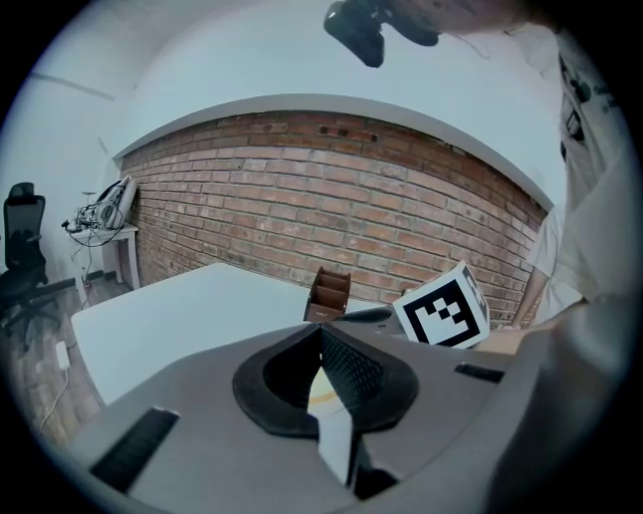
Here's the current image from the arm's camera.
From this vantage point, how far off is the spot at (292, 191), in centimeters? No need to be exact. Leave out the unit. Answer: 55
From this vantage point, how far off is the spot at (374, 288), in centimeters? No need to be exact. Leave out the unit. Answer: 57
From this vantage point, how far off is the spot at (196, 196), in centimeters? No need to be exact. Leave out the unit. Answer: 61
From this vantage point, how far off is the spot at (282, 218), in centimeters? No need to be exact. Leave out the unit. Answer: 57
